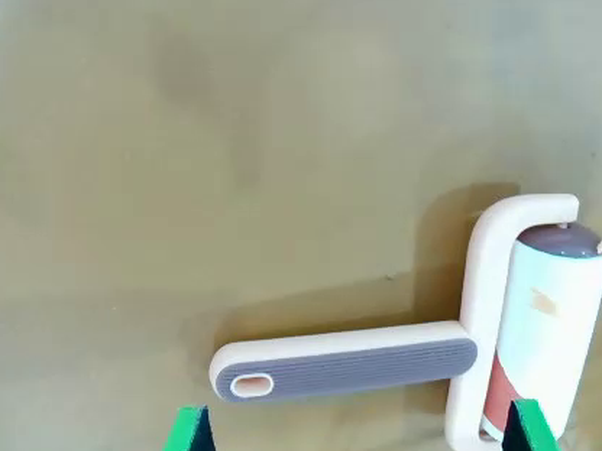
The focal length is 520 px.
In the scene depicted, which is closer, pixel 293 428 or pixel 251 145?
pixel 251 145

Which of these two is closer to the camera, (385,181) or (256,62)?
(256,62)

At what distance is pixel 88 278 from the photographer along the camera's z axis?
0.183 m

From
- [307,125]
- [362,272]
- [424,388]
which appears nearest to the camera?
[307,125]

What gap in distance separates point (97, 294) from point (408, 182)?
12.6 cm

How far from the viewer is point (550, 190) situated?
0.726ft

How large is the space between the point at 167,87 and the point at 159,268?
65mm

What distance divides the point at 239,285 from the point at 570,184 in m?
0.157

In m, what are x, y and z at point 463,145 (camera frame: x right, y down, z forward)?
(0.065, -0.033, 0.203)

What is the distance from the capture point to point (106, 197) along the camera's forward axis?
17.6 centimetres

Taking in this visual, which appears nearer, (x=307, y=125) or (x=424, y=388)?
(x=307, y=125)

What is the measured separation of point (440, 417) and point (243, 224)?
0.147 metres

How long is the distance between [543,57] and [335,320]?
0.469 ft

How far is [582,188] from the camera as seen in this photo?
0.741 ft

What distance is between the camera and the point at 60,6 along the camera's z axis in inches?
5.92

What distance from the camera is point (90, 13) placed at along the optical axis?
154 millimetres

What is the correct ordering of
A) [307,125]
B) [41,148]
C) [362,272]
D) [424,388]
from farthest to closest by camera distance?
[424,388] → [362,272] → [307,125] → [41,148]

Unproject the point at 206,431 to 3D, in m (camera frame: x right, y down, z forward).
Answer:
(-0.026, 0.054, 0.130)

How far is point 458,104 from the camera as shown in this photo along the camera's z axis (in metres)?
0.197

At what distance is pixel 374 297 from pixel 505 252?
0.058 m

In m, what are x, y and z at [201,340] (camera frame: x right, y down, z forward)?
(-0.040, 0.045, 0.202)

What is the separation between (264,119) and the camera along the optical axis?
181 mm

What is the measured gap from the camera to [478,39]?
19.0cm
